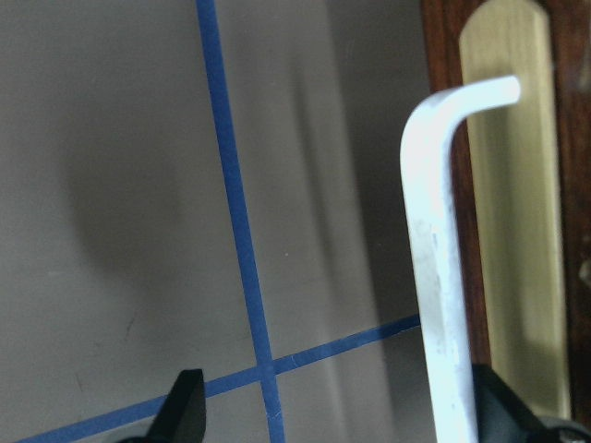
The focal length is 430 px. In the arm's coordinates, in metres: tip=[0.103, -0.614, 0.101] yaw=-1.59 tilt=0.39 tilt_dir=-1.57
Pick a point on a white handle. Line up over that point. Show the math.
White handle: at (434, 258)
Where the gripper would land: (253, 302)
Gap right in the image ≈ 0.016 m
Gap up in the image ≈ 0.049 m
Image right, in the arm's axes = (cos(yaw), sin(yaw)) = (cos(-1.59), sin(-1.59)) = (-0.019, -1.000)
Image up, in the arm's axes = (-sin(yaw), cos(yaw)) = (1.000, -0.019)
Move = gap right × image right + gap up × image up = 0.016 × (-0.019, -1.000) + 0.049 × (1.000, -0.019) = (0.049, -0.017) m
Target = tip + move = (0.103, -0.614) + (0.049, -0.017) = (0.152, -0.631) m
Distance to move = √(0.049² + (-0.017)²) = 0.052 m
Lined up before moving (within 0.02 m)? 0.052 ≥ 0.02, so no
